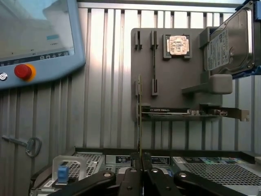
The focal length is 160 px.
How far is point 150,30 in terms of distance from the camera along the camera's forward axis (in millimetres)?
375

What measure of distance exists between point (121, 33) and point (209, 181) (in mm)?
362

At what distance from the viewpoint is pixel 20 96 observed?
37.3cm

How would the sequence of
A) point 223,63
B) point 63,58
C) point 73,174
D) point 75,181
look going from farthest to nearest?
point 63,58
point 223,63
point 73,174
point 75,181

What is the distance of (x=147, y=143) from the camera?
374 millimetres

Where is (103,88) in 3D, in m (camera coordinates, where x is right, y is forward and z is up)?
(-0.061, 0.375, 0.027)

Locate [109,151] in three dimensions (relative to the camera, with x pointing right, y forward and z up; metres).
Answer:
(-0.046, 0.356, -0.115)

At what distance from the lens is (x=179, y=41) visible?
36.0 cm

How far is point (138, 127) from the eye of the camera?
373 millimetres

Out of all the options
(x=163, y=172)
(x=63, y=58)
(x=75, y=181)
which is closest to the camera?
(x=163, y=172)

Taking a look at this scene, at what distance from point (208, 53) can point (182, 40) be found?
63 millimetres

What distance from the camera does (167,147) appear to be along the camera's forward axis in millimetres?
374

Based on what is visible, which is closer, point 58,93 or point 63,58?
point 63,58

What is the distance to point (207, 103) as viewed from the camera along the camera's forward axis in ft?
1.14

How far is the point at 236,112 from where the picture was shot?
0.27m

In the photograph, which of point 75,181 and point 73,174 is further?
point 73,174

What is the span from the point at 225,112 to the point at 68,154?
324 millimetres

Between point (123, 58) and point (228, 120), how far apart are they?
0.29 meters

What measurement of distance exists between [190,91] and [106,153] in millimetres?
224

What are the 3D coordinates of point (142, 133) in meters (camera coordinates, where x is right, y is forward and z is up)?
(0.030, 0.375, -0.078)

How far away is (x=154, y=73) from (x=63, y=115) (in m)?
0.23

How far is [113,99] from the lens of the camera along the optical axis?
37.4cm
